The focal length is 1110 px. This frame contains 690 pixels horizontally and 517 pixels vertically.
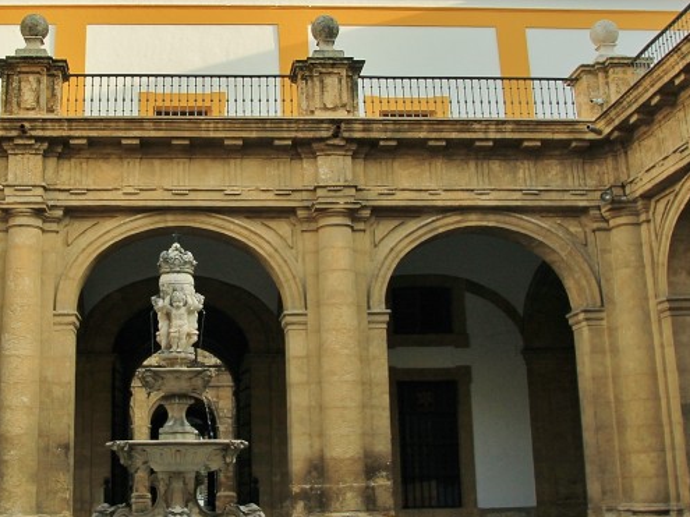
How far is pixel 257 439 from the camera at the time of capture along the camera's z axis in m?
17.6

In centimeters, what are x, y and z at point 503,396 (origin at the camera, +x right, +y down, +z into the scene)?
(256, 223, 1880)

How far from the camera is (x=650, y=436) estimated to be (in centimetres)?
1441

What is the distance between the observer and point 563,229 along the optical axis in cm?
1518

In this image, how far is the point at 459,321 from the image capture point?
1886cm

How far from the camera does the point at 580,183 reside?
15.2 metres

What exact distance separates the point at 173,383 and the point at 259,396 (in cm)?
869

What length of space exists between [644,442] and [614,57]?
4996 mm

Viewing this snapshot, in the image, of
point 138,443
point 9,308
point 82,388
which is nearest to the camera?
point 138,443

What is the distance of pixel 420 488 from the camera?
18422 millimetres

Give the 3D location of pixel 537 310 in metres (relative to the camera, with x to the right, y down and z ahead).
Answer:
(3.08, 0.81, 18.57)

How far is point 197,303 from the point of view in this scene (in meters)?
9.48

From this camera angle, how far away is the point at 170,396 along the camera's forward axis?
9.28m

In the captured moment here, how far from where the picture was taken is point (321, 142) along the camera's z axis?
14.4m

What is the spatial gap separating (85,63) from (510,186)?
7095mm

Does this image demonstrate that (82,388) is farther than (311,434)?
Yes

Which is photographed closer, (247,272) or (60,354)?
(60,354)

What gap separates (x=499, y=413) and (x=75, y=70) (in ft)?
29.0

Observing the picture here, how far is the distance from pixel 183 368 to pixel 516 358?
35.0 feet

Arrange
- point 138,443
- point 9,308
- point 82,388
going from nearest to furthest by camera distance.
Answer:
1. point 138,443
2. point 9,308
3. point 82,388

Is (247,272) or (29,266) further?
(247,272)

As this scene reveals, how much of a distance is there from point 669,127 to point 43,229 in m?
7.82

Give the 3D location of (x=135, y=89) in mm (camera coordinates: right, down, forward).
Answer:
(-3267, -2636, 17076)
